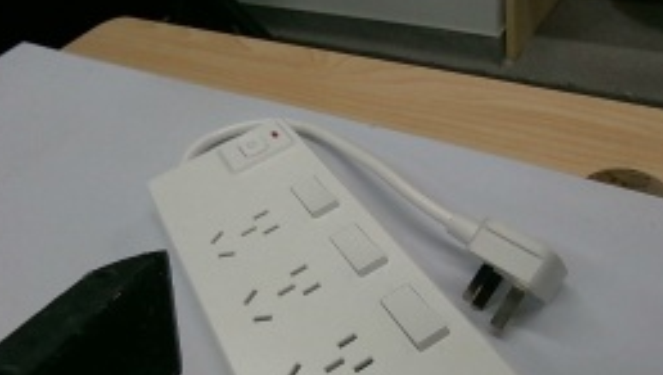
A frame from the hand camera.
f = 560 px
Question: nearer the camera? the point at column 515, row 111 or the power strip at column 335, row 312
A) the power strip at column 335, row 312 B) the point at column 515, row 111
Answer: A

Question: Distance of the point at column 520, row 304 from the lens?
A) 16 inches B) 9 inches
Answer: B

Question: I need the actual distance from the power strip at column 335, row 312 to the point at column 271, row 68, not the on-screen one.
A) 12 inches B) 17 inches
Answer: A

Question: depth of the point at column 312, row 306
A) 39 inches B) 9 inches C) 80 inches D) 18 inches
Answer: B

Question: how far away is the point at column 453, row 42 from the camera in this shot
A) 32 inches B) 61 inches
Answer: B

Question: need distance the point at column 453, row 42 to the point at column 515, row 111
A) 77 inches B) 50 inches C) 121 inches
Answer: B

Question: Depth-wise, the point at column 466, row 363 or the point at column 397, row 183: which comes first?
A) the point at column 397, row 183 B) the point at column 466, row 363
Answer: B

